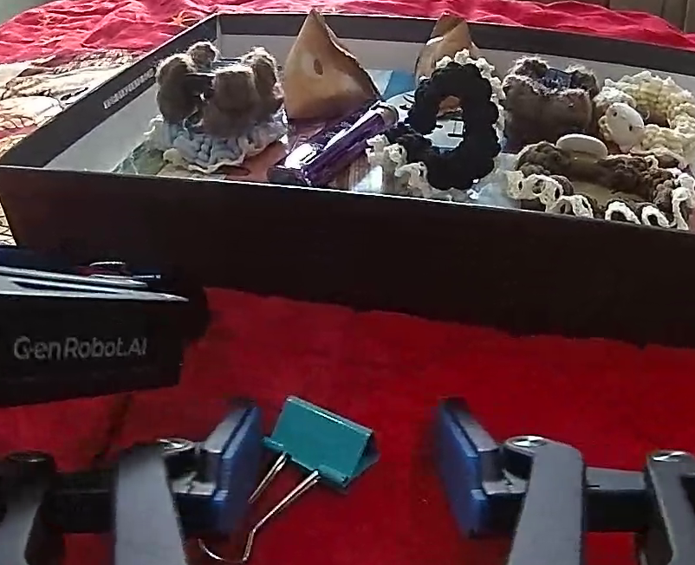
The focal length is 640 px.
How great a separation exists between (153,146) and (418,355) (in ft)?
0.541

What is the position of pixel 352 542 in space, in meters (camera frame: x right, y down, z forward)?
(0.001, 0.060, 0.141)

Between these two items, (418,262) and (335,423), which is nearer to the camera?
(335,423)

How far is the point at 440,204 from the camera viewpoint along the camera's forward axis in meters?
0.179

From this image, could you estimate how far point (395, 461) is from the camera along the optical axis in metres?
0.160

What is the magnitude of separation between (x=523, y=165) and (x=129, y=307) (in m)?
0.177

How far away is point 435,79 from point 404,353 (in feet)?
0.444

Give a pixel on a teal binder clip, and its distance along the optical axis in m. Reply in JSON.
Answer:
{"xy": [323, 446], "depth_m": 0.152}

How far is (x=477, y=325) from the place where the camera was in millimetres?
200

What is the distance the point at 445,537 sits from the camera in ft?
0.463

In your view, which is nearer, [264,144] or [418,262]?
[418,262]

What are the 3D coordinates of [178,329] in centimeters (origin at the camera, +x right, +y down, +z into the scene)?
(-3.6, 1.0, 13.5)

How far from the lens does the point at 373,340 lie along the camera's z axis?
197 millimetres

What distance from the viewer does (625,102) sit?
28.5 centimetres

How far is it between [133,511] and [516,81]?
0.823ft

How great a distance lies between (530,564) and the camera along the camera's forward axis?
0.065 meters

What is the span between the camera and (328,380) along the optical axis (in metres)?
0.184

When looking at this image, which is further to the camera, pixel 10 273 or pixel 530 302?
pixel 530 302
